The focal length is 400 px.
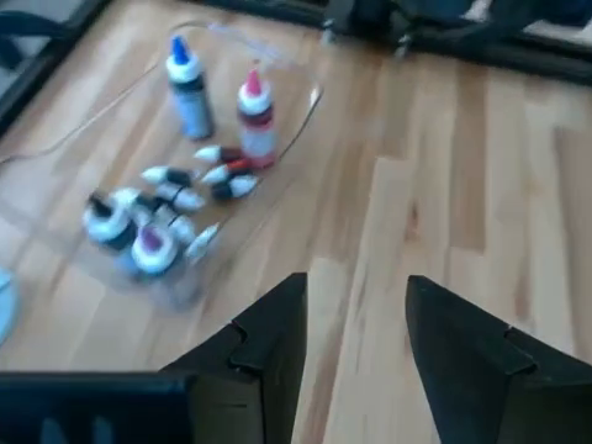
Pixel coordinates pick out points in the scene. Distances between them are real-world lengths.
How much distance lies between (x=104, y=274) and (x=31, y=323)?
6.9cm

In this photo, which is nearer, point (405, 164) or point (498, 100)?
point (405, 164)

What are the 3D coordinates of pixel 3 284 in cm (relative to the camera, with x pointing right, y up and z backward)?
(-26.0, -5.6, -37.5)

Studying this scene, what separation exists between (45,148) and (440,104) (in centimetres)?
47.5

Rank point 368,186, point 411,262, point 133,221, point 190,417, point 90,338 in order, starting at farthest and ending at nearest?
point 368,186 > point 411,262 > point 90,338 > point 133,221 > point 190,417

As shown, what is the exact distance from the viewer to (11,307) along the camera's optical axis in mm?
366

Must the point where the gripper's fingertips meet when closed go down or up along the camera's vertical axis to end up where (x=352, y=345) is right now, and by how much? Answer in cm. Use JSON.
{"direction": "down", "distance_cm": 9.3}

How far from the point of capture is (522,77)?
0.553 metres

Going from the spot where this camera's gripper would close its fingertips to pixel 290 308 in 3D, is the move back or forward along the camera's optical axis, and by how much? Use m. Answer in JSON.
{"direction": "back", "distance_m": 0.027}

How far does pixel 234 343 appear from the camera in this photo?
6.7cm

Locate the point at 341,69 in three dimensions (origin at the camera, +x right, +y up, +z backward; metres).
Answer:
(0.062, 0.207, -0.539)

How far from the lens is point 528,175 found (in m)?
0.464

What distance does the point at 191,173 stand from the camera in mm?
445

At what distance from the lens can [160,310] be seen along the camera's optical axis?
372mm

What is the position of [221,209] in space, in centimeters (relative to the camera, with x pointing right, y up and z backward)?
(-7.7, 1.4, -42.8)

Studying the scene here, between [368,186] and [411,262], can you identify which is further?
[368,186]

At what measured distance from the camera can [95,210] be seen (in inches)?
11.88

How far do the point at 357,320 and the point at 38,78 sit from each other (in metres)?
0.460

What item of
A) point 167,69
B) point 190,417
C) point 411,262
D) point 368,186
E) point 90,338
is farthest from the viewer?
point 167,69

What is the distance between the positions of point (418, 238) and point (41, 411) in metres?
0.410

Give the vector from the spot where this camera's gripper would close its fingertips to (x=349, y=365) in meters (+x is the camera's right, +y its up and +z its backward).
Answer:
(0.029, -0.108, -0.243)

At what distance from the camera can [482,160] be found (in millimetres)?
472

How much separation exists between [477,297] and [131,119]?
43.1cm

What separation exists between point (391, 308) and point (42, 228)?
0.349m

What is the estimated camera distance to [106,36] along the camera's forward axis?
1.799ft

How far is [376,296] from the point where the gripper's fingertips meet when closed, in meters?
0.288

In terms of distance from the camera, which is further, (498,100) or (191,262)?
(498,100)
